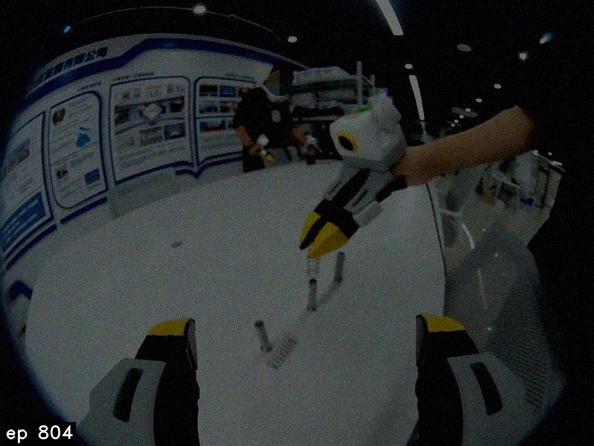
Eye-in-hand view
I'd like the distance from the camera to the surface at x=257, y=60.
2.046m
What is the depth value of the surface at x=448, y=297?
0.291m
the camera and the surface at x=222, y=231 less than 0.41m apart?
No
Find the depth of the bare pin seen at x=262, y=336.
0.200m
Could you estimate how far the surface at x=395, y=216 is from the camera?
0.599m
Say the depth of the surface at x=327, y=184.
0.965m
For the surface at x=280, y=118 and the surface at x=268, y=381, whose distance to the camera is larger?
The surface at x=280, y=118
